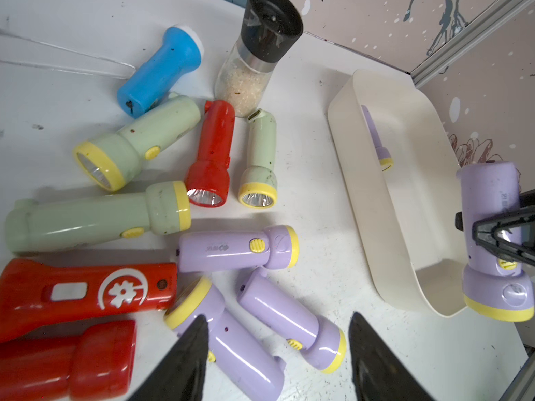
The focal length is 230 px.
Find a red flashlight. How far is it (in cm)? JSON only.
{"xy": [207, 176], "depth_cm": 22.8}
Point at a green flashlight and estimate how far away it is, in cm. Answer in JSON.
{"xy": [112, 156], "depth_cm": 19.1}
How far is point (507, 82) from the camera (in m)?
0.559
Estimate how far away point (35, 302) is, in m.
0.146
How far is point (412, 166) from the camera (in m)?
0.510
